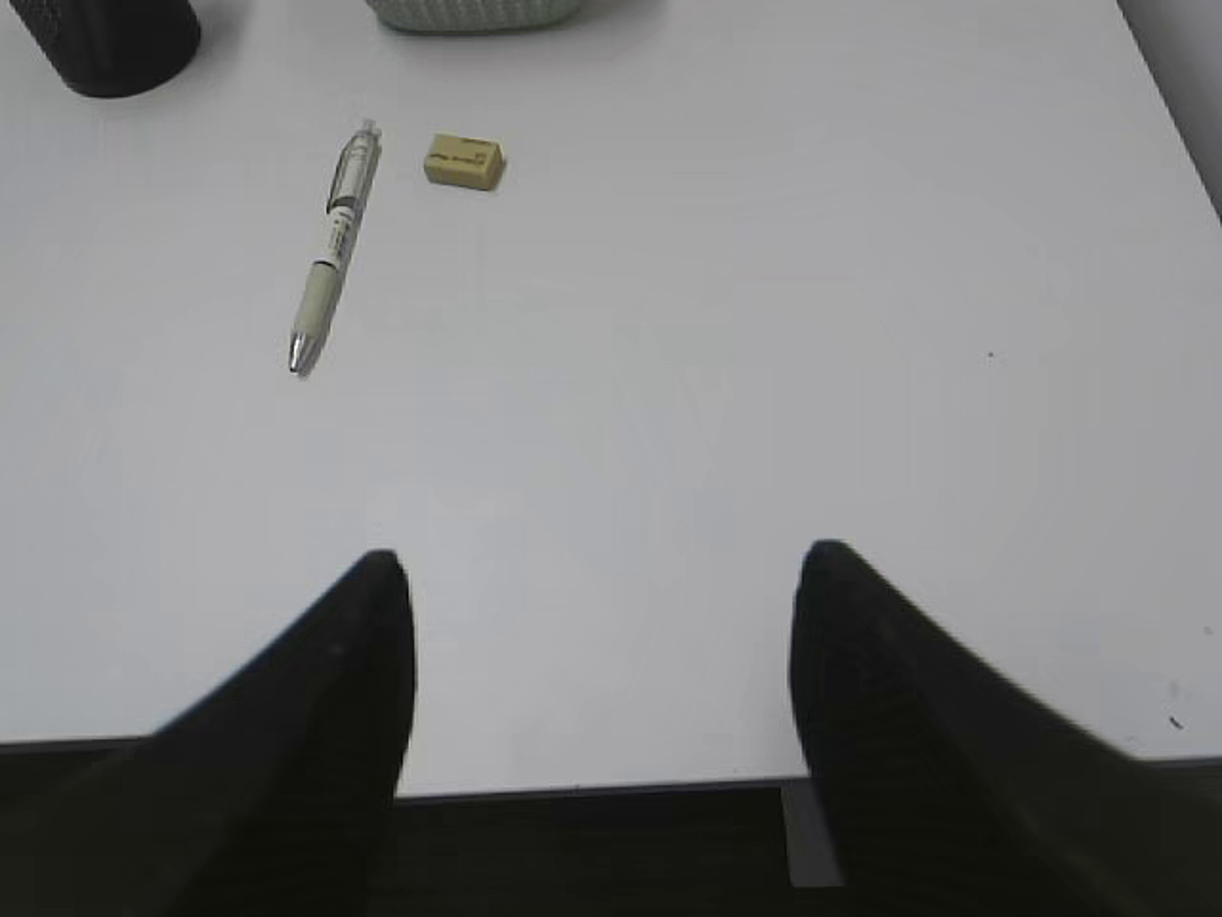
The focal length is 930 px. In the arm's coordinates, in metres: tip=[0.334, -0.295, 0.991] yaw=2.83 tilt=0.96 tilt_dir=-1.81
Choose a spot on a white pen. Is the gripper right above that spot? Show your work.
White pen: pixel (358, 161)
Going straight down, the gripper lands at: (668, 827)
Gap right in the image ≈ -0.133 m
Gap up in the image ≈ 0.296 m
Image right, in the arm's axes = (cos(yaw), sin(yaw)) = (cos(2.83), sin(2.83)) = (-0.952, 0.307)
Image up, in the arm's axes = (-sin(yaw), cos(yaw)) = (-0.307, -0.952)
Move = gap right × image right + gap up × image up = -0.133 × (-0.952, 0.307) + 0.296 × (-0.307, -0.952) = (0.036, -0.323) m
New position = tip + move = (0.334, -0.295) + (0.036, -0.323) = (0.370, -0.618) m
Distance to move = √(0.036² + (-0.323)²) = 0.325 m
Lined up (within 0.02 m)? 0.325 ≥ 0.02, so no
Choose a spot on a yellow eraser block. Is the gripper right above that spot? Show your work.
Yellow eraser block: pixel (461, 161)
Going straight down, the gripper lands at: (668, 827)
Gap right in the image ≈ -0.081 m
Gap up in the image ≈ 0.283 m
Image right, in the arm's axes = (cos(yaw), sin(yaw)) = (cos(2.83), sin(2.83)) = (-0.952, 0.307)
Image up, in the arm's axes = (-sin(yaw), cos(yaw)) = (-0.307, -0.952)
Move = gap right × image right + gap up × image up = -0.081 × (-0.952, 0.307) + 0.283 × (-0.307, -0.952) = (-0.010, -0.294) m
New position = tip + move = (0.334, -0.295) + (-0.010, -0.294) = (0.324, -0.589) m
Distance to move = √((-0.010)² + (-0.294)²) = 0.294 m
Lined up (within 0.02 m)? 0.294 ≥ 0.02, so no
